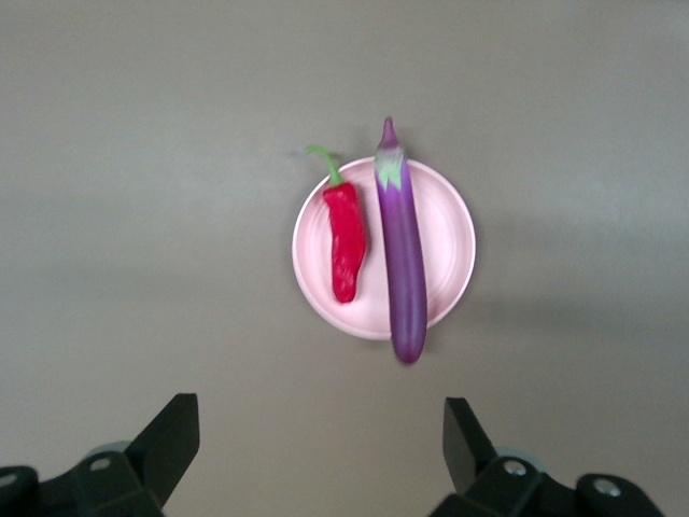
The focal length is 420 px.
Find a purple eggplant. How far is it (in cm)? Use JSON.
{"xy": [403, 259], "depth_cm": 42.0}
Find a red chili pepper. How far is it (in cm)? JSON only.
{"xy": [347, 242], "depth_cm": 44.3}
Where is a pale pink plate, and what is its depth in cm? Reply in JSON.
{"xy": [448, 249], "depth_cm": 46.5}
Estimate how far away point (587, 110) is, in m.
0.44
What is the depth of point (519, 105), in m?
0.45
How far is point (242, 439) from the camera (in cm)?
52.8
